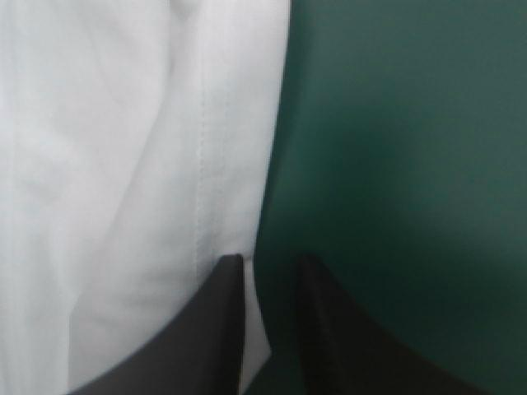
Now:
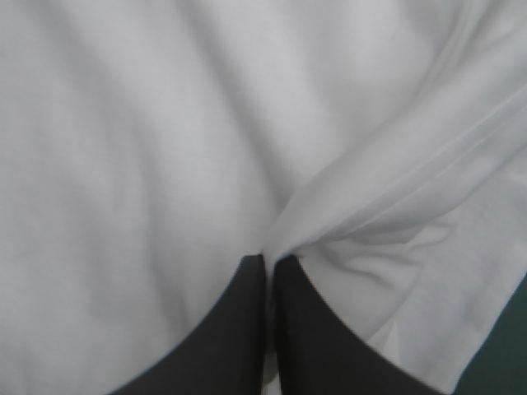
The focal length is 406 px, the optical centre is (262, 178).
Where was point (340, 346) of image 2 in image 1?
on the gripper
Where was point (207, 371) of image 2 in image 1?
on the gripper
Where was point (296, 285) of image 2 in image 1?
on the gripper
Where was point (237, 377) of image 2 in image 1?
on the gripper
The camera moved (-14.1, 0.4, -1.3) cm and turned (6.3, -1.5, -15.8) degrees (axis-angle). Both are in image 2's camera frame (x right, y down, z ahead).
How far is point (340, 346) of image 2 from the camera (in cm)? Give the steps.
Match in image 1: it moves with the camera, so can't triangulate
Estimated depth ≈ 7.4 cm
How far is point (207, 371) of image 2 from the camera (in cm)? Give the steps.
Match in image 1: it moves with the camera, so can't triangulate
Estimated depth ≈ 6.5 cm
